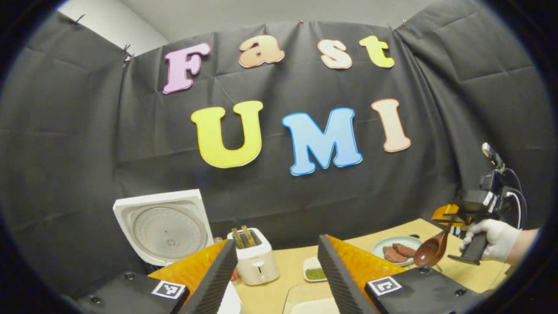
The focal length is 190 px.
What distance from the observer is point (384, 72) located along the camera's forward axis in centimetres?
88.4

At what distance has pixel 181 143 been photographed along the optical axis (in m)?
0.848

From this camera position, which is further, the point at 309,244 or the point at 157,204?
the point at 309,244

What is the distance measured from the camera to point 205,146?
85.2cm

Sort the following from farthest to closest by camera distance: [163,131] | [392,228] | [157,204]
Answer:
[163,131]
[392,228]
[157,204]

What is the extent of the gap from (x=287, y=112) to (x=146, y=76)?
2.978 feet

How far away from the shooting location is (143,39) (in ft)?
4.747

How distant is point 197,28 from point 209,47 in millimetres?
1731

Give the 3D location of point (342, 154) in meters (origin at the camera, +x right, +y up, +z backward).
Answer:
(0.303, 0.015, -0.871)

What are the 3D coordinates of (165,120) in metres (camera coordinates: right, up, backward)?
(-0.591, 0.217, -0.849)

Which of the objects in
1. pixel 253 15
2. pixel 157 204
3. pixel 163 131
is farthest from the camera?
pixel 253 15

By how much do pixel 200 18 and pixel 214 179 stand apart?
240.6 cm

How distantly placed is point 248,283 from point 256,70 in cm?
107.3

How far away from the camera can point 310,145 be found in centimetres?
87.5

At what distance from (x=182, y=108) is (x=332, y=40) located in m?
0.956

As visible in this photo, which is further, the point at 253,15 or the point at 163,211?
the point at 253,15

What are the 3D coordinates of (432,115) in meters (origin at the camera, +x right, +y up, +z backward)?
(0.916, 0.274, -0.833)

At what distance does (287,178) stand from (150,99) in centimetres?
89.8

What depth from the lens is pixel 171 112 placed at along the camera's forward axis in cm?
85.5

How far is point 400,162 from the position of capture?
2.848ft

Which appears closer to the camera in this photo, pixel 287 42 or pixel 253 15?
pixel 287 42

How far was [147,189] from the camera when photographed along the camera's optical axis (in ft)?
2.666

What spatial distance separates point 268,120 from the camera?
87.7 centimetres
